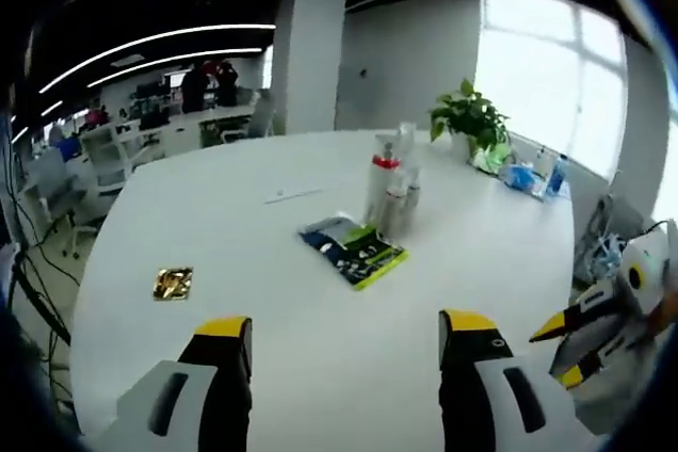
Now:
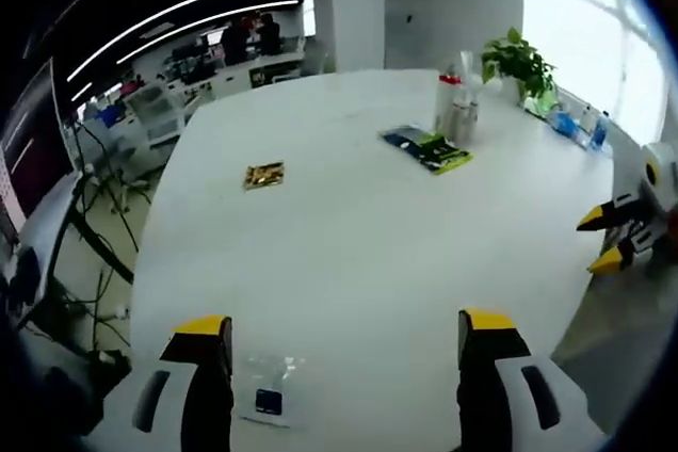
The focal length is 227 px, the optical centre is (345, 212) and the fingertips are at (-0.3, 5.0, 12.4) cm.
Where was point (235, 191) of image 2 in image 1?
[146, 299]
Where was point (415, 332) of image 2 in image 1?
out of view
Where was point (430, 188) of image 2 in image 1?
[348, 308]
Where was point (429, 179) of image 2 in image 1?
[348, 296]
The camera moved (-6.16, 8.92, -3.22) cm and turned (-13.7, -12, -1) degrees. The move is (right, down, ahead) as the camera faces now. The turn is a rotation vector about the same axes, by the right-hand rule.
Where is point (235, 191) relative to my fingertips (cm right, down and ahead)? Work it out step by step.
Same point in image 1: (146, 299)
Lens distortion: too large to triangulate
Depth ≈ 31.3 cm
Right of the camera ≈ -16.6 cm
Down from the camera ≈ -3.2 cm
Offset = (right, down, depth) − fingertips = (-16.6, -3.2, 31.3) − (-0.3, 5.0, 12.4) = (-16.3, -8.2, 18.9) cm
Is that point where the fingertips would close? no
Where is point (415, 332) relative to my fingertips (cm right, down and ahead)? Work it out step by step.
Same point in image 1: out of view, so can't triangulate
Depth ≈ 16.8 cm
Right of the camera ≈ 6.0 cm
Down from the camera ≈ 10.3 cm
Offset = (right, down, depth) − fingertips = (6.0, 10.3, 16.8) − (-0.3, 5.0, 12.4) = (6.3, 5.3, 4.4) cm
Is that point where the fingertips would close? no
